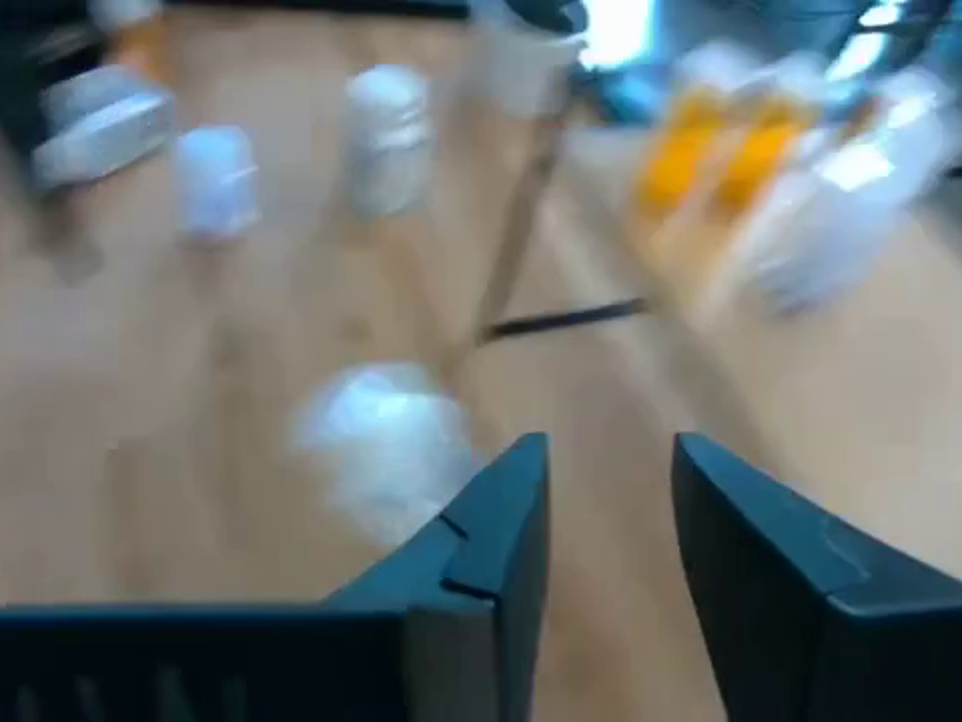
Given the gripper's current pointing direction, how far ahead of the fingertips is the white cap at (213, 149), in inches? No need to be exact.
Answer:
11 inches.
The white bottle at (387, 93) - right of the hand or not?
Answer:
No.
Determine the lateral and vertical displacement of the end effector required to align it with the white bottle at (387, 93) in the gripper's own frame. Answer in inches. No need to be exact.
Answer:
5 inches left, then 3 inches up.
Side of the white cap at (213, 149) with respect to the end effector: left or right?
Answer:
Left.
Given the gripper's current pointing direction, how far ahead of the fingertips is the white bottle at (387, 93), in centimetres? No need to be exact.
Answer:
33 centimetres.
